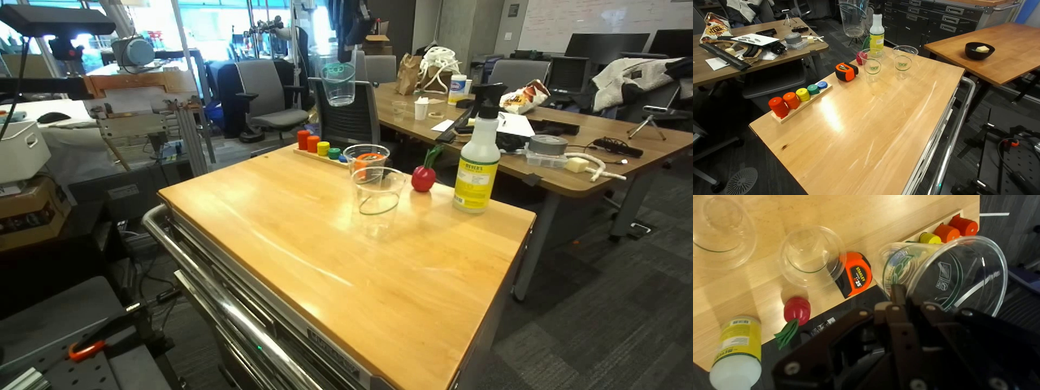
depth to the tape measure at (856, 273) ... 407 mm
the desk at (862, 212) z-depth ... 410 mm
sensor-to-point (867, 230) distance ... 431 mm
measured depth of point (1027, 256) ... 2065 mm
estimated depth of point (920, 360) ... 79 mm
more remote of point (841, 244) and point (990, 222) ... point (990, 222)
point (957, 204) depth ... 481 mm
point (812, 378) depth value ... 78 mm
